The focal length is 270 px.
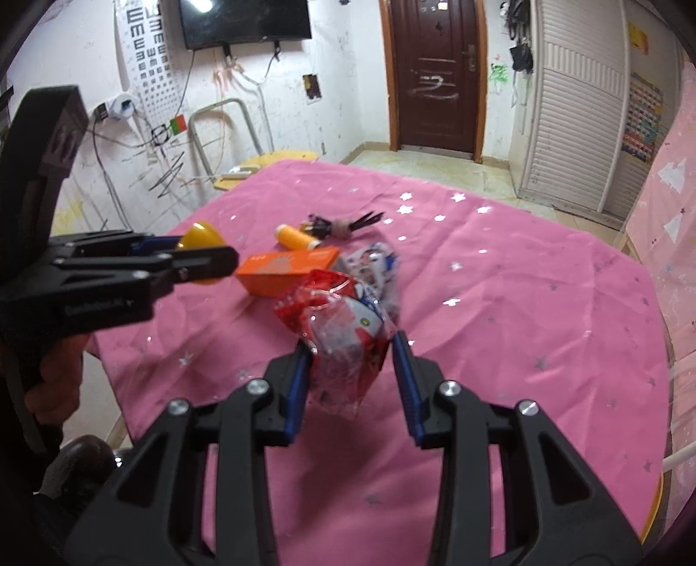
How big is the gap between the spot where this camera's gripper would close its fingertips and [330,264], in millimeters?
50

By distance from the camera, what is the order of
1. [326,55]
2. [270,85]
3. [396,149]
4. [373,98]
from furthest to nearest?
[396,149], [373,98], [326,55], [270,85]

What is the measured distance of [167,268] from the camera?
0.105 meters

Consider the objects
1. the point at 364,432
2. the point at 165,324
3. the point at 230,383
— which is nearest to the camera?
the point at 364,432

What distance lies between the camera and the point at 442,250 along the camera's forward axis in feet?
0.738

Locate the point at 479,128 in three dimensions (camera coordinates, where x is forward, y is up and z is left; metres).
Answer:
(1.953, 1.314, -1.133)

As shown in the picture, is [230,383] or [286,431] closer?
[286,431]

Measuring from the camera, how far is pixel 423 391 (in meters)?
0.077

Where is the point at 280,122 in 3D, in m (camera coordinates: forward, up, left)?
(1.353, 0.893, 0.423)

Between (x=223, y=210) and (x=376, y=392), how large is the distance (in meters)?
0.295

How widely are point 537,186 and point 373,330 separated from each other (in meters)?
2.105

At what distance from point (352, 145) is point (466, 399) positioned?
2.571 m

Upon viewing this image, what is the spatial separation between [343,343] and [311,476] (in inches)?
3.20

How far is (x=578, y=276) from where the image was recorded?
0.183 metres

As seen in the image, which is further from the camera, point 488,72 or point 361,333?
point 488,72

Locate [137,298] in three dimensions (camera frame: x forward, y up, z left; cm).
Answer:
(7.9, -0.9, 8.4)

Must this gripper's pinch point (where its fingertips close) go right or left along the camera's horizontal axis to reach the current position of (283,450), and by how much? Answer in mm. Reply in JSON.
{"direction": "left", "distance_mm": 39}

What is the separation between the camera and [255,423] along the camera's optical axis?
66 millimetres

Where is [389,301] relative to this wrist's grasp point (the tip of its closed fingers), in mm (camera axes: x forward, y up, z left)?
(42, 20, -23)

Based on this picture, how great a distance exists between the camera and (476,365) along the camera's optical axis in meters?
0.147

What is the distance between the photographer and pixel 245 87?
1017 mm

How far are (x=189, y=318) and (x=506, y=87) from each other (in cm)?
256.2

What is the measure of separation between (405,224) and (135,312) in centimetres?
23.0

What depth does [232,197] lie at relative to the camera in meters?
0.342

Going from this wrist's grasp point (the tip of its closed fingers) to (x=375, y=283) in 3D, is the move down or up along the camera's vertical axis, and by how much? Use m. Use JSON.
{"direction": "up", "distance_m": 0.031}

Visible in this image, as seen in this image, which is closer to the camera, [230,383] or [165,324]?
[230,383]

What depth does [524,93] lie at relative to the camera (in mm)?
1292
